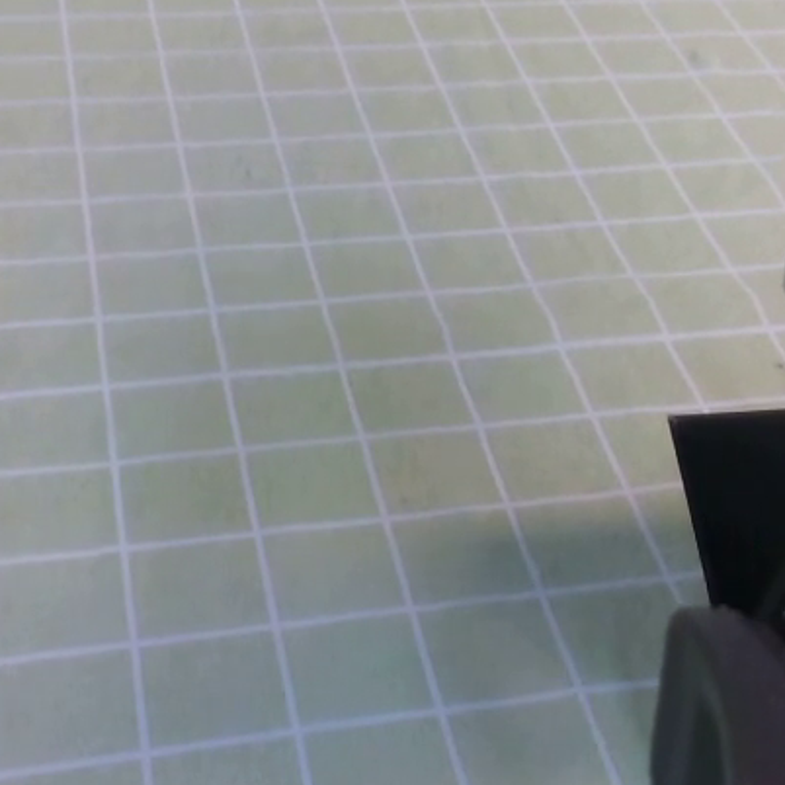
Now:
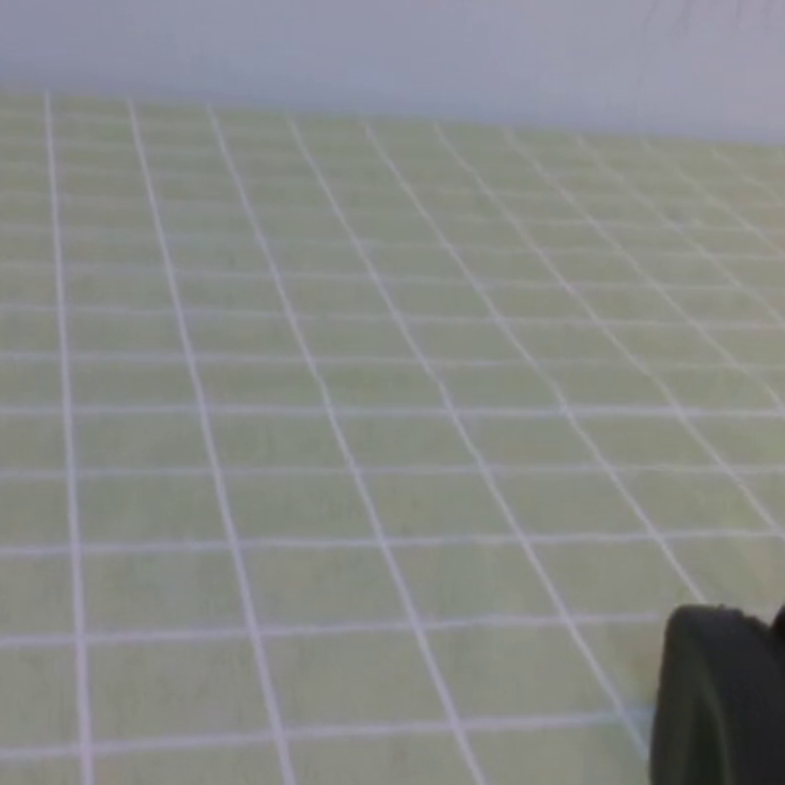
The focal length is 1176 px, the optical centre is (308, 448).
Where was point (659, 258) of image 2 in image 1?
[669, 135]
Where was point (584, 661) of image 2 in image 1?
[552, 639]
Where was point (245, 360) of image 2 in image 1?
[263, 316]
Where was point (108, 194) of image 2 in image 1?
[125, 103]
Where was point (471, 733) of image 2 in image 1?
[453, 719]
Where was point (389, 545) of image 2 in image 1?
[391, 527]
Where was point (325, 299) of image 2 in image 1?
[337, 229]
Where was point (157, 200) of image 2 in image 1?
[173, 106]
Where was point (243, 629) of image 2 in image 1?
[266, 628]
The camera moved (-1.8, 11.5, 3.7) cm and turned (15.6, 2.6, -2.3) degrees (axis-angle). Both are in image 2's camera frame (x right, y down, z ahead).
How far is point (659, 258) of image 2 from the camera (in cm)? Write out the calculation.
Match in image 1: (669, 135)
Lens distortion: small
Corrected for the turn = (669, 135) rotated by (-15.6, -2.6, 2.3) degrees = (606, 477)
Shift in y = 477 − 258 = 219 px
Pixels from centre = 477 − 448 = 29 px
Depth = (focal length × move down − pixels from centre × move ahead) / shift = (1176 × 11.5 − 29 × 3.7) / 219 = (13524 − 107.3) / 219 = 13416.7 / 219 = 61.3 cm
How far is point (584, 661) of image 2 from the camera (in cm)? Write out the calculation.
Match in image 1: (552, 639)
Lens distortion: small
Corrected for the turn = (552, 639) rotated by (-15.6, -2.6, 2.3) degrees = (500, 998)
Shift in y = 998 − 661 = 337 px
Pixels from centre = 998 − 448 = 550 px
Depth = (focal length × move down − pixels from centre × move ahead) / shift = (1176 × 11.5 − 550 × 3.7) / 337 = (13524 − 2035) / 337 = 11489 / 337 = 34.1 cm
